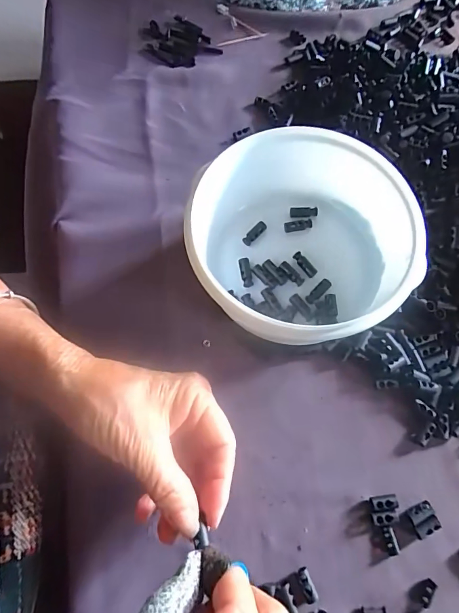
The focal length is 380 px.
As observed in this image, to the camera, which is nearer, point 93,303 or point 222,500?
point 222,500

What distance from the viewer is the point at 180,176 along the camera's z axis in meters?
0.362

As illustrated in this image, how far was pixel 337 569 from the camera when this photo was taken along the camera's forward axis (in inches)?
10.13

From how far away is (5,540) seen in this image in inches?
10.06

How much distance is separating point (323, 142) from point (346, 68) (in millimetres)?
142

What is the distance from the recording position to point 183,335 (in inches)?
12.36

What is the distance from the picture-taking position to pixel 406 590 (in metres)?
0.253

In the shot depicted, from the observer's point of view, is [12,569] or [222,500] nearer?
[222,500]

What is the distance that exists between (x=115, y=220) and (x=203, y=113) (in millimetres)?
147

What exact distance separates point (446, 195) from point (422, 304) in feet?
0.316

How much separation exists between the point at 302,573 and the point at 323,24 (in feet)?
1.702

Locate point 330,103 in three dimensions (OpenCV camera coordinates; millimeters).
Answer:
(98, -195, 356)

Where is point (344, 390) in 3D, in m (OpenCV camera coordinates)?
(0.089, 0.065, 0.295)

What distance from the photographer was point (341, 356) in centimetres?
29.9

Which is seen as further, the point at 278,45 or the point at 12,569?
the point at 278,45

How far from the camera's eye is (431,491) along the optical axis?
0.272m

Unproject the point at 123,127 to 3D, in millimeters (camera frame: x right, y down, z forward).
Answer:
(-104, -179, 383)

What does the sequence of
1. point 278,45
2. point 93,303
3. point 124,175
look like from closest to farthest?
point 93,303
point 124,175
point 278,45

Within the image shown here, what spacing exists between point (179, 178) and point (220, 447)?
0.243m

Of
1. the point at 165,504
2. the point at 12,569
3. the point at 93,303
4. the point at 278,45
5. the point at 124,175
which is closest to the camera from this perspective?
the point at 165,504

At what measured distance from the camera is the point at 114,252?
33.4 cm

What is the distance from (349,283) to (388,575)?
8.09 inches

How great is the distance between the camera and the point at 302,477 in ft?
0.900
